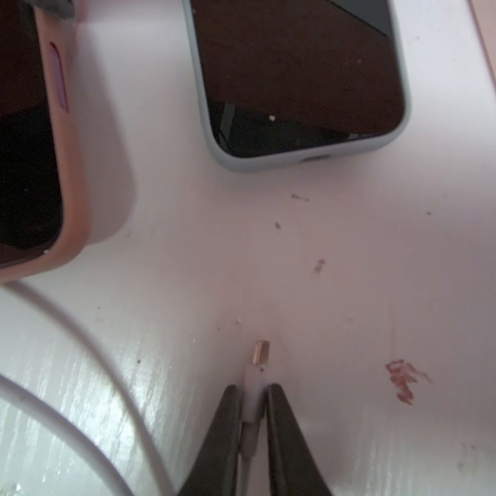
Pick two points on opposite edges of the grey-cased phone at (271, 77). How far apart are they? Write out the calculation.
True size ≈ 7.1 cm
Opposite edges: (197, 89), (400, 57)
Size in pixels = √((400 - 197)² + (89 - 57)²) = 206 px
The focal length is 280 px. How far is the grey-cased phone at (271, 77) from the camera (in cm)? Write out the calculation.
Depth = focal length × true size / size in pixels = 280 × 7.1 / 206 = 9.7 cm
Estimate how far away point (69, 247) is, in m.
0.080
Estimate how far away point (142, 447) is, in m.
0.092
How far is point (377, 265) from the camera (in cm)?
10.1
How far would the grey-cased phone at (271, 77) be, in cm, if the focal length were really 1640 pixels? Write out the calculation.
Depth = focal length × true size / size in pixels = 1640 × 7.1 / 206 = 56.5 cm
